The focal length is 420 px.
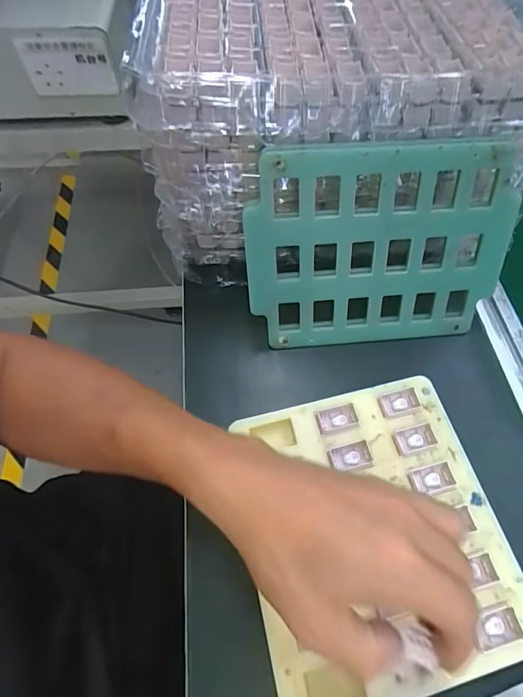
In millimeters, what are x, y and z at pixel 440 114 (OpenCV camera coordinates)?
(132, -173, 291)

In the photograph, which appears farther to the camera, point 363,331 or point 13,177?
point 13,177

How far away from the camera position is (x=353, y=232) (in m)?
0.336

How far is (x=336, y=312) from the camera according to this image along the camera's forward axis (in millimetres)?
389

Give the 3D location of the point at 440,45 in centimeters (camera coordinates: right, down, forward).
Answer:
(14.7, -24.9, 32.0)

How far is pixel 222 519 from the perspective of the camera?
0.708 ft

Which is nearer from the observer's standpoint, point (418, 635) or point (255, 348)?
point (418, 635)

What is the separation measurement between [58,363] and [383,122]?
28.5 centimetres

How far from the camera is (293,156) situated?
300 mm

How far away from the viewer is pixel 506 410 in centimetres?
37.4

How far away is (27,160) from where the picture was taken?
1442 millimetres

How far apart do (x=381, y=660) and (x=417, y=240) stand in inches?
11.30

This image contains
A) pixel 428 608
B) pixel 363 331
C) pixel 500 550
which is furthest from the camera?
pixel 363 331

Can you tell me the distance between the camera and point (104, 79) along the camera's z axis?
2.100 ft

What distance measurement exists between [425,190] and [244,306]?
218 millimetres

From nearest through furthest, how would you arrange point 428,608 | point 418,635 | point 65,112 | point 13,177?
point 428,608 → point 418,635 → point 65,112 → point 13,177

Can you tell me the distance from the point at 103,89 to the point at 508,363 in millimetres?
691

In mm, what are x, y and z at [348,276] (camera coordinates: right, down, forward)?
(78, -65, 365)

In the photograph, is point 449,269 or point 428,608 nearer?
point 428,608

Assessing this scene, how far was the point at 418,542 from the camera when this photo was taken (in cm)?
19.6

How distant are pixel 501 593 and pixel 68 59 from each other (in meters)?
0.804

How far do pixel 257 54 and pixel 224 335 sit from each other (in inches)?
10.87

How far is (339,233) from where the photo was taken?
0.336 metres
